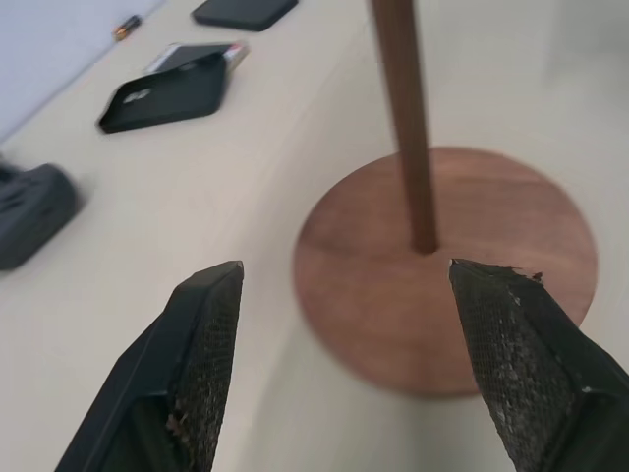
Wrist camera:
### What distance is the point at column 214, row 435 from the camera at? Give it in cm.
7.6

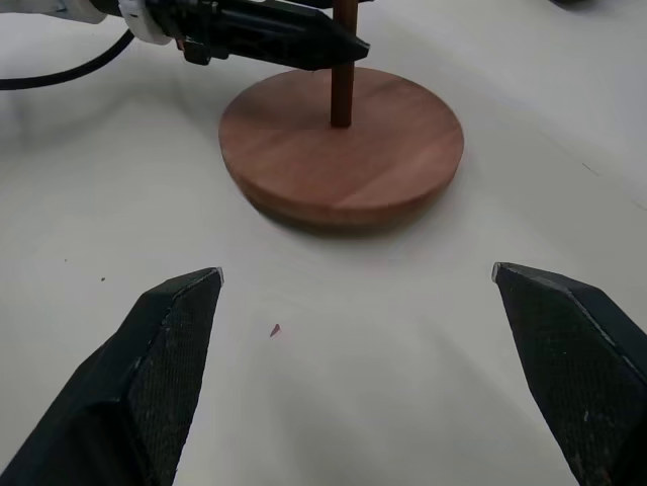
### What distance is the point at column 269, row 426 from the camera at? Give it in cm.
14.8

